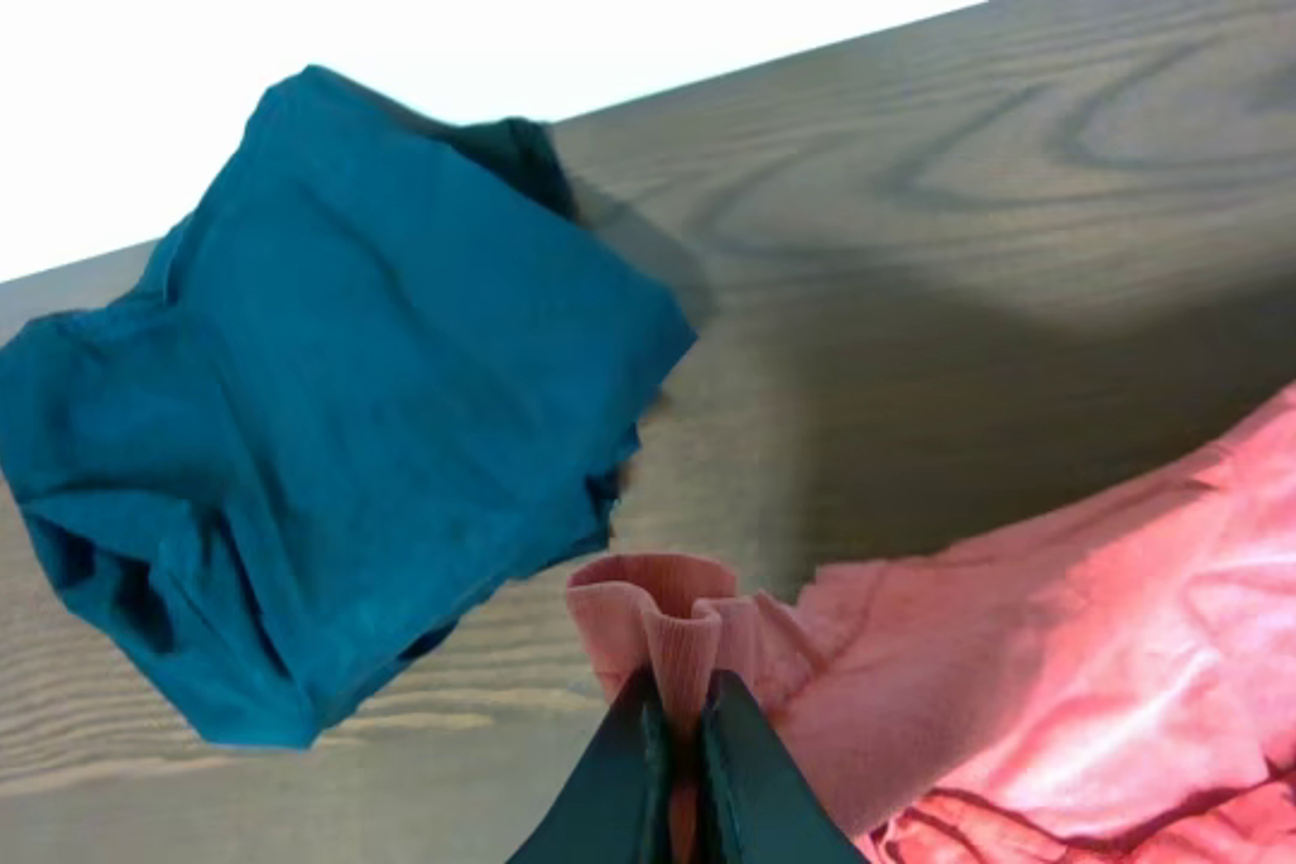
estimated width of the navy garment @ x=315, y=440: 12.6 inches
